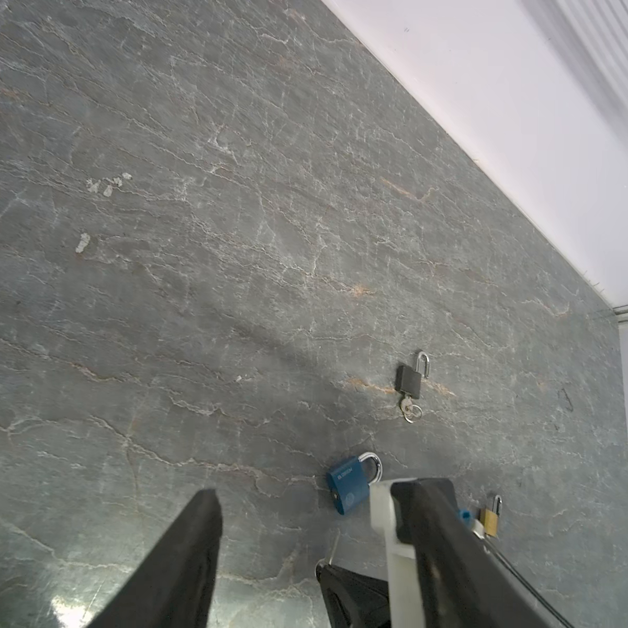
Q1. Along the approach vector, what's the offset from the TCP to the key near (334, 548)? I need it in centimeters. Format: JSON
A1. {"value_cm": 13.6}

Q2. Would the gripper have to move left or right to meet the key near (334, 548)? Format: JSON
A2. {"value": "right"}

